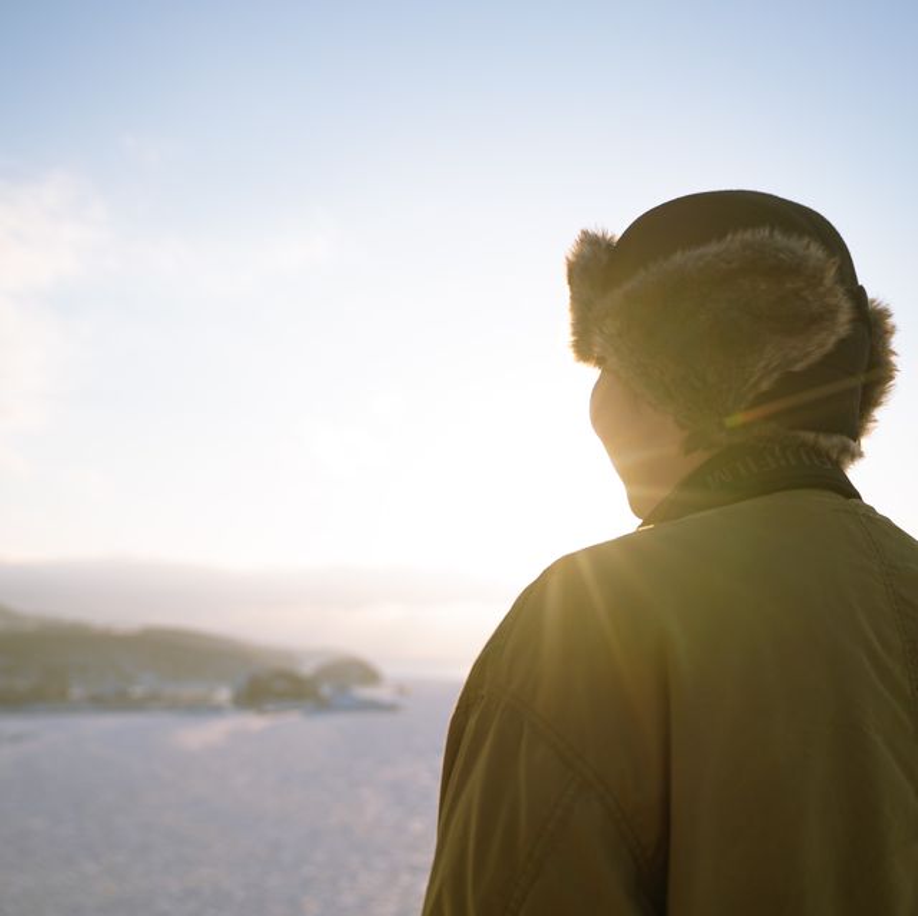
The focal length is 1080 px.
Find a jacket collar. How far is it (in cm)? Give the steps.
Location: (752, 478)
Edge pixels: (643, 521), (835, 463)
Size in the image = sqrt((835 - 643)^2 + (521 - 463)^2) = 201 px
True size ≈ 16.3 cm
Depth = focal length * true size / size in the image = 1080 * 16.3 / 201 = 87.6 cm
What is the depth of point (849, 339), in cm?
93.9
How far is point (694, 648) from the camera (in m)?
0.769
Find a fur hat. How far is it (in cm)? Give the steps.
Location: (735, 320)
Edge pixels: (571, 254), (890, 386)
Size in the image = sqrt((890 - 571)^2 + (386 - 254)^2) = 345 px
True size ≈ 29.5 cm
Depth = focal length * true size / size in the image = 1080 * 29.5 / 345 = 92.3 cm
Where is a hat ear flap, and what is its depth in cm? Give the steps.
Location: (878, 364)
Edge pixels: (862, 437), (884, 303)
Size in the image = sqrt((884 - 862)^2 + (437 - 303)^2) = 136 px
True size ≈ 13.1 cm
Depth = focal length * true size / size in the image = 1080 * 13.1 / 136 = 104.0 cm
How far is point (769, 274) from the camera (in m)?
0.909
